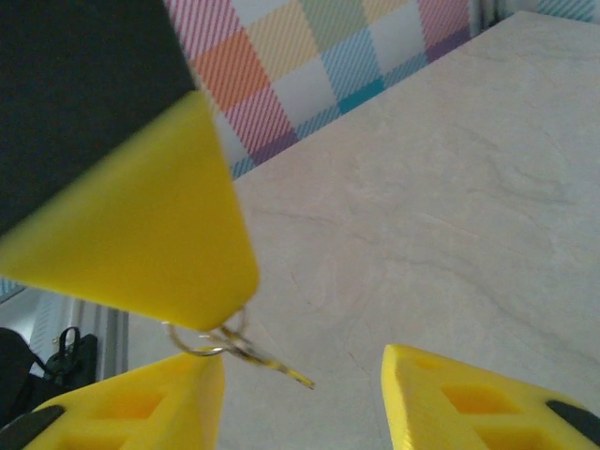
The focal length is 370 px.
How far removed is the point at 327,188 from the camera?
46.9 cm

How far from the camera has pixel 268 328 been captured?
36.7cm

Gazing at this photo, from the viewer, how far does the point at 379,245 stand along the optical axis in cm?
37.9

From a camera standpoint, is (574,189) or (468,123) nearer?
(574,189)

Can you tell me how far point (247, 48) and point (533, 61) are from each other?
0.384 meters

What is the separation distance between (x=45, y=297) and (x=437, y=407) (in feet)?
2.162

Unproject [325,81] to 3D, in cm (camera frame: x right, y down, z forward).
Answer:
(4.9, -23.6, 59.7)

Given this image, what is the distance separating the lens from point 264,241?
452mm

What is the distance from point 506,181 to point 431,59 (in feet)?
1.208

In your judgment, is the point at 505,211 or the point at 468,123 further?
the point at 468,123

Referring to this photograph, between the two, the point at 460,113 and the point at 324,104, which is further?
the point at 324,104

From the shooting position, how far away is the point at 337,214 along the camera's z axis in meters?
0.433

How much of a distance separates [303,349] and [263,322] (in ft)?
0.182

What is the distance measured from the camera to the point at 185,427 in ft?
0.216

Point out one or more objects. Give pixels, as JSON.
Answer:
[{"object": "key", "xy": [246, 352]}]

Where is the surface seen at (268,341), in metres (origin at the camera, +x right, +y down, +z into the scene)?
(-0.026, 0.112, 0.357)

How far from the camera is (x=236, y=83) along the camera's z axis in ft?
1.811

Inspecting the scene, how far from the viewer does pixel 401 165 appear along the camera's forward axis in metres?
0.442
